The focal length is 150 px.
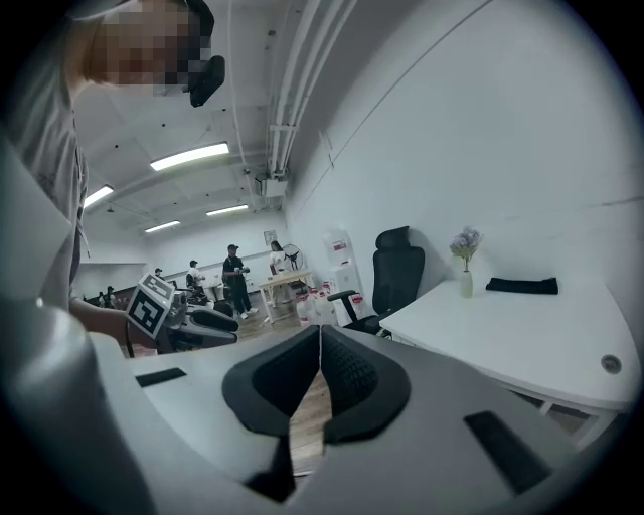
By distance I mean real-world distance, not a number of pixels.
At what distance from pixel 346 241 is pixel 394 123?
1.309 m

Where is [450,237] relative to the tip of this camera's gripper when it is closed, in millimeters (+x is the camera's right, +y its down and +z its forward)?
(768, -151, 652)

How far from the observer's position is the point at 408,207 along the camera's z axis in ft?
3.275

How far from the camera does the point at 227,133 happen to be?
82.40 inches

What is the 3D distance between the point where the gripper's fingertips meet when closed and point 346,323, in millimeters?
1918

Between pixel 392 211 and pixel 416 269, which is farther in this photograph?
pixel 392 211

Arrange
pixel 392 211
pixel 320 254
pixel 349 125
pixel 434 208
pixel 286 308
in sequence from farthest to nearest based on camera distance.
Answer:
1. pixel 286 308
2. pixel 320 254
3. pixel 349 125
4. pixel 392 211
5. pixel 434 208

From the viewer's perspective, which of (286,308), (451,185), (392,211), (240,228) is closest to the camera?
(451,185)

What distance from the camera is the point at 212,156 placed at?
7.870 ft

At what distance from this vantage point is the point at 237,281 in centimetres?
321.3

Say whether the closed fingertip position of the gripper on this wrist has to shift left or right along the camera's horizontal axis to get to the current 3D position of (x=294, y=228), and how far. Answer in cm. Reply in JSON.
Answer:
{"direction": "left", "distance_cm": 85.1}

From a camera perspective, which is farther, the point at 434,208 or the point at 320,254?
the point at 320,254

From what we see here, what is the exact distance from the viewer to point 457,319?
1.446 ft

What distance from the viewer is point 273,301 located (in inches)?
139.10

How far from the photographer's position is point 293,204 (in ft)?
12.838

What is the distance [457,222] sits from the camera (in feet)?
2.287

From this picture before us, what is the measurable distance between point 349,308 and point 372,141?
4.749 feet

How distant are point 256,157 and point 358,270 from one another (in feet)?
10.671

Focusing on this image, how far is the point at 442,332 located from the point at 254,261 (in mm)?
5515

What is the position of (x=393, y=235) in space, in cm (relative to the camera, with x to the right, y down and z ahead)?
(53.7, -14.0, 109.7)

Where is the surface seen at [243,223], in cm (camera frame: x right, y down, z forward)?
(-283.6, -107.8, 498.4)

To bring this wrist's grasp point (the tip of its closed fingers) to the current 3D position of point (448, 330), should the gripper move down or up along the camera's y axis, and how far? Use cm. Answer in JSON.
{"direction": "down", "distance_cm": 21.1}

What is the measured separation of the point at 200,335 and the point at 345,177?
1793 mm

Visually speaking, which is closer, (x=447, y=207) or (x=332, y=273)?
(x=447, y=207)

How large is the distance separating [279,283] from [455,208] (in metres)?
2.575

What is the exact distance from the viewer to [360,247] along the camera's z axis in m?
1.689

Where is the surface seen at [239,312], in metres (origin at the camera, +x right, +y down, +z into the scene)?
(-1.972, 1.378, 3.230)
